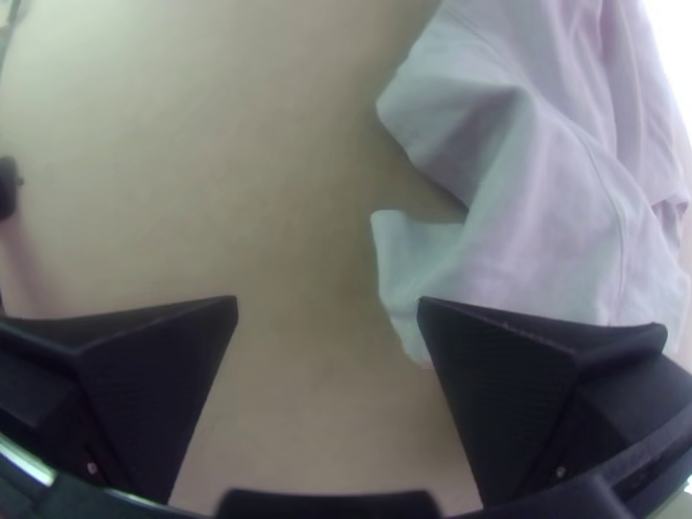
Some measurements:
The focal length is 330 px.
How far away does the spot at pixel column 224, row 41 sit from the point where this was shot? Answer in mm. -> 157mm
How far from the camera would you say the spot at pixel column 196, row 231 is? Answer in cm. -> 16.2cm
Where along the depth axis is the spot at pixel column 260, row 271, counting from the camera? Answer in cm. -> 16.8cm
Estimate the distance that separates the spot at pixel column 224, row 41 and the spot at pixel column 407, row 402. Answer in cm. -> 24.3cm
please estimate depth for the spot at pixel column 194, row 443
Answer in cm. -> 16.7cm
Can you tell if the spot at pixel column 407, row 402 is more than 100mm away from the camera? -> Yes
